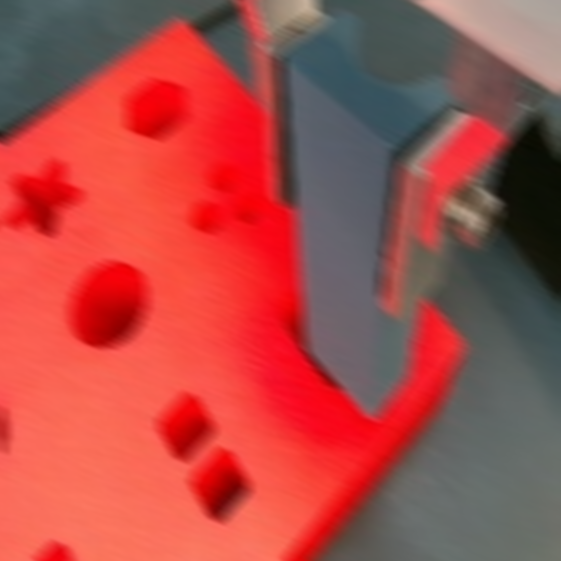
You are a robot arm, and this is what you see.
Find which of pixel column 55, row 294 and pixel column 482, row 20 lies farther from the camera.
pixel column 55, row 294
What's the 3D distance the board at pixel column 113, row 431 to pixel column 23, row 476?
3.7 centimetres
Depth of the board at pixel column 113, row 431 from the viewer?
21.4 centimetres
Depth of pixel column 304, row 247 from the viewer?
15.8 centimetres
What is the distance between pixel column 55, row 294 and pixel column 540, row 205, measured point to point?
25.1 centimetres
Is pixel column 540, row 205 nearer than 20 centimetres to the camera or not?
no
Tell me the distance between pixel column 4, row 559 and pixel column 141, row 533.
5.3 centimetres
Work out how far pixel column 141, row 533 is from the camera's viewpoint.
19.5 centimetres
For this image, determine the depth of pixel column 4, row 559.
19.6 centimetres
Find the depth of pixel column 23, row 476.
20.9 centimetres
